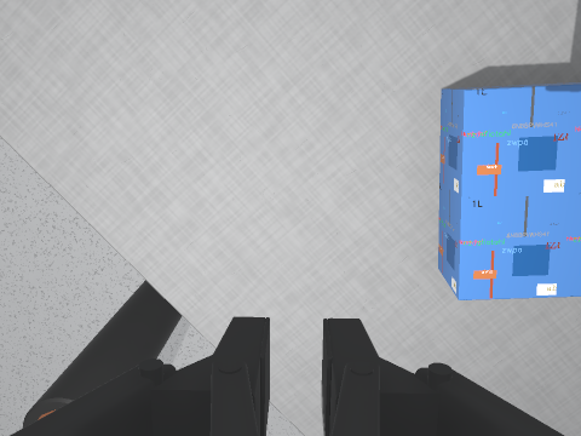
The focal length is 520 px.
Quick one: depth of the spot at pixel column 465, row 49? approximately 46.8 cm
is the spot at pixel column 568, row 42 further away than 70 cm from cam no
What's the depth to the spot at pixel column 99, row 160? approximately 51.2 cm
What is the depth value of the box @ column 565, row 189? approximately 41.3 cm
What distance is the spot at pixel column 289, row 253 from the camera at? approximately 52.5 cm
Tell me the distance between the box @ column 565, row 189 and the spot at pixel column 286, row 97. approximately 25.3 cm
